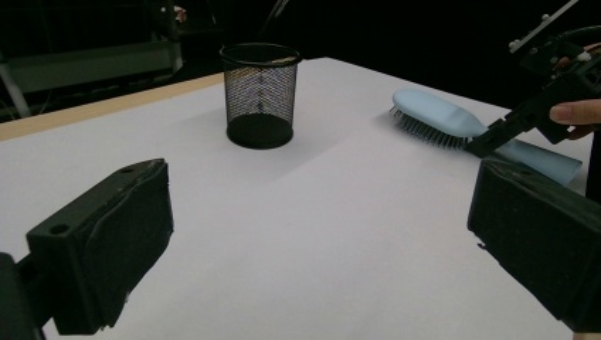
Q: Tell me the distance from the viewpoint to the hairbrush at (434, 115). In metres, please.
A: 0.39
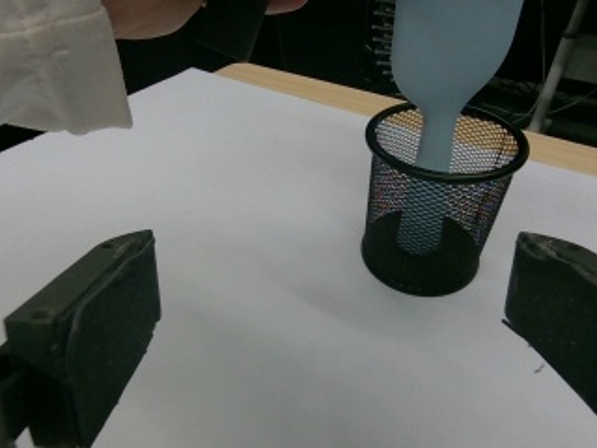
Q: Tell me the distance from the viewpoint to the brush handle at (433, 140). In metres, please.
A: 0.23
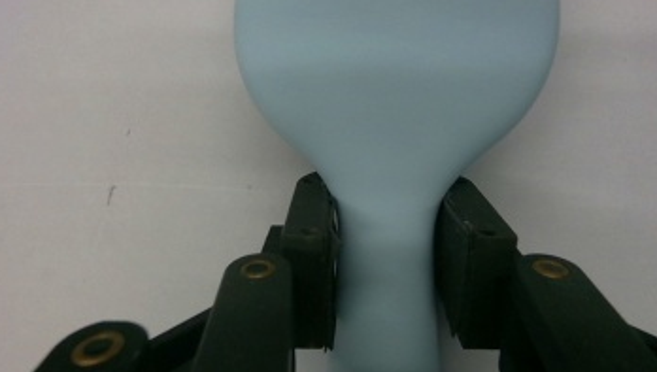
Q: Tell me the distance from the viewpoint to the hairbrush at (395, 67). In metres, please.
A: 0.07
